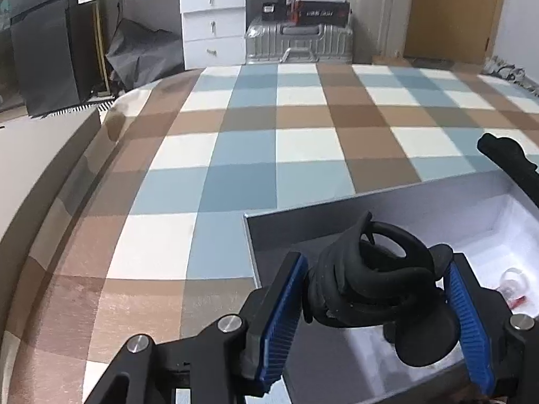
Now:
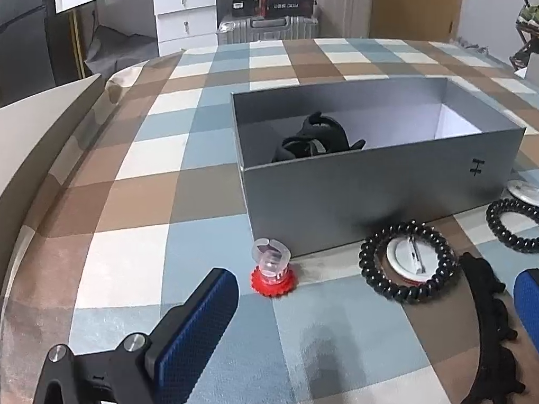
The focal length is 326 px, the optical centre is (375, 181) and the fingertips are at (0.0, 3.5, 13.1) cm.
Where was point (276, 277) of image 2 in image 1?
out of view
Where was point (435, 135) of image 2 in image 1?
[497, 224]
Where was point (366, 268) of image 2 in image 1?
out of view
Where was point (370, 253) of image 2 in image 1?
out of view
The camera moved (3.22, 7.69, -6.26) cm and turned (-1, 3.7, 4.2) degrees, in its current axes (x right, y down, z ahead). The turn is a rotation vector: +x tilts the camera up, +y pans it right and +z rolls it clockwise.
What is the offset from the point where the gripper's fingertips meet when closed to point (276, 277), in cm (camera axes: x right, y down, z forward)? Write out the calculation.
In image 1: out of view, so can't triangulate
Estimated depth ≈ 15.6 cm
Right of the camera ≈ -5.1 cm
Down from the camera ≈ 4.9 cm
Offset = (right, down, depth) - fingertips = (-5.1, 4.9, 15.6) - (0.0, 3.5, 13.1) = (-5.1, 1.4, 2.5) cm
Between the fingers? no
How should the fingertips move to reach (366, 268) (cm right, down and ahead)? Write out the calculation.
In image 1: out of view, so can't triangulate
Estimated depth ≈ 17.2 cm
Right of the camera = (x - centre x) · depth / focal length = (366 - 375) · 17.2 / 326 = -0.5 cm
Down from the camera = (y - centre y) · depth / focal length = (268 - 181) · 17.2 / 326 = 4.6 cm
Offset = (right, down, depth) - fingertips = (-0.5, 4.6, 17.2) - (0.0, 3.5, 13.1) = (-0.5, 1.1, 4.1) cm
Between the fingers? no
